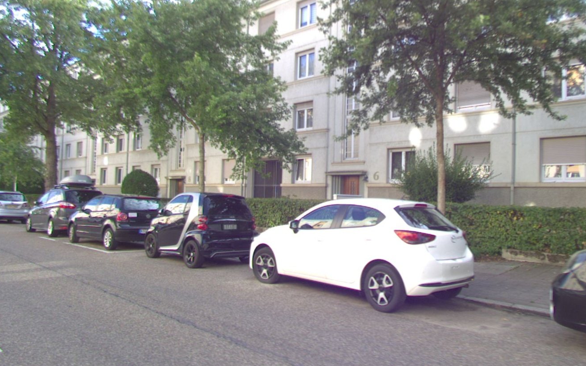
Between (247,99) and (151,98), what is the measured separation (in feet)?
17.7

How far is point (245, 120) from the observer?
16715 mm

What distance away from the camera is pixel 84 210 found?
13.1 metres

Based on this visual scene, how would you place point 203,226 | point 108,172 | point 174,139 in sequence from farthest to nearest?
1. point 108,172
2. point 174,139
3. point 203,226

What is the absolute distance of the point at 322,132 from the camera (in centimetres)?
2460

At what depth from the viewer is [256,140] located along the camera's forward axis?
18231 millimetres

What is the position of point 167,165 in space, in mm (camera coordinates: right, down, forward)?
(-10081, -1372, 37159)

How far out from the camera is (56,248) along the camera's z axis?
12.1 meters

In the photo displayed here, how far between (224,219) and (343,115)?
15.9 m

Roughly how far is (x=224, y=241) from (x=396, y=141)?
13.8m

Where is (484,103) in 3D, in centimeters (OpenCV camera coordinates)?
(814, -327, 1815)

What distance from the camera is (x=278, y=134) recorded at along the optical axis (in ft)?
61.4

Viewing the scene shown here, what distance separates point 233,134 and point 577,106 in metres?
12.8

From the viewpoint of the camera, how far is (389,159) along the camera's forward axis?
21550 mm

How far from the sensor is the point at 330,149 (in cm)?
2433

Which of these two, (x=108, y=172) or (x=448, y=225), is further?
(x=108, y=172)

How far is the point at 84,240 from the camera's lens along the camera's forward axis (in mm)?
14532

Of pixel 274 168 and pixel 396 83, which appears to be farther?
pixel 274 168

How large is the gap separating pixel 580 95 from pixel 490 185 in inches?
181

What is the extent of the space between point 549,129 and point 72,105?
27.4 m

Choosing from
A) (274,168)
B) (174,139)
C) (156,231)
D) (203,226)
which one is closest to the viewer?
(203,226)

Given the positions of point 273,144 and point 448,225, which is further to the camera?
point 273,144

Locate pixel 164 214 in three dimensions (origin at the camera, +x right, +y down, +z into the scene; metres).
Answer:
(-2.85, 0.68, 10.24)
